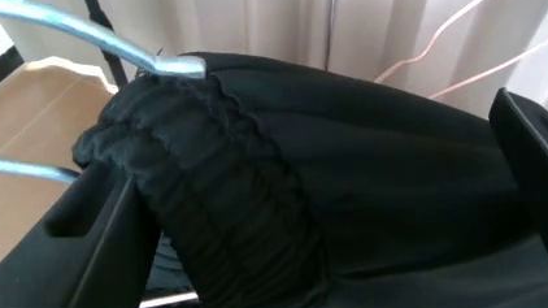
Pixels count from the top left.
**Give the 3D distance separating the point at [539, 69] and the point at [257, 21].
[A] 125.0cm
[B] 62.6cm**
B

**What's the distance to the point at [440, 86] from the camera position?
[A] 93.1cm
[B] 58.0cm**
A

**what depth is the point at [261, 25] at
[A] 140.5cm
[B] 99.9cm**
B

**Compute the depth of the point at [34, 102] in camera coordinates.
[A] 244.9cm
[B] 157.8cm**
B

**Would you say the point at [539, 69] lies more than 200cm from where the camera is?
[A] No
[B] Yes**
A

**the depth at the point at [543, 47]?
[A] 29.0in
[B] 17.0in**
A

